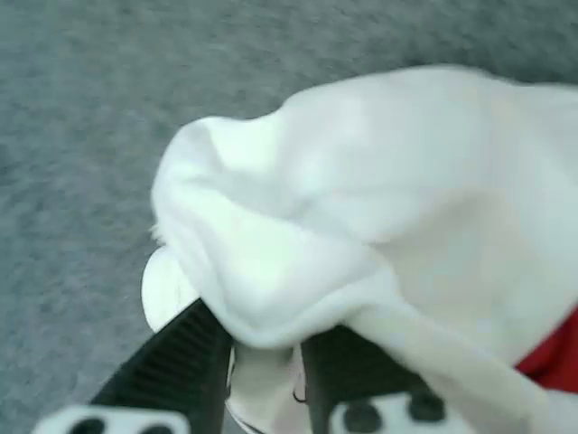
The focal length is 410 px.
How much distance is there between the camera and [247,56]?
9.06 inches

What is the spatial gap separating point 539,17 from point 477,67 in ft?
0.134

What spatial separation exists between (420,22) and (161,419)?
0.751 feet

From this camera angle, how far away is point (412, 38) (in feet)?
0.740

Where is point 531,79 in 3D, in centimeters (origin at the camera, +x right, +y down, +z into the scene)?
(13.8, -7.4, 22.6)

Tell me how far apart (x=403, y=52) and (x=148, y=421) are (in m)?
0.218

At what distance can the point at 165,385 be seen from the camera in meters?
0.086

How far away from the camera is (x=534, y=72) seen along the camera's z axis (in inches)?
8.84

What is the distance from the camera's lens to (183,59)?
0.231 metres

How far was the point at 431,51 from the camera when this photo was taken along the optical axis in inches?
8.89

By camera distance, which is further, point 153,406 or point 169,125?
point 169,125

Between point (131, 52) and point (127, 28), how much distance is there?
0.043 ft

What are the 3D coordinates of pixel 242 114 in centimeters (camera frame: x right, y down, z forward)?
(-2.2, -5.7, 23.5)

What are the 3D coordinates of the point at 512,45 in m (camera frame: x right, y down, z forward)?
(0.126, -0.091, 0.222)

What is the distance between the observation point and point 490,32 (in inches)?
8.75

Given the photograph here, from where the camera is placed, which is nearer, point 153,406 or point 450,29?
point 153,406

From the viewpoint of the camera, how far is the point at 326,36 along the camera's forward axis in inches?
8.93

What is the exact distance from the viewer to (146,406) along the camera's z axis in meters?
0.079
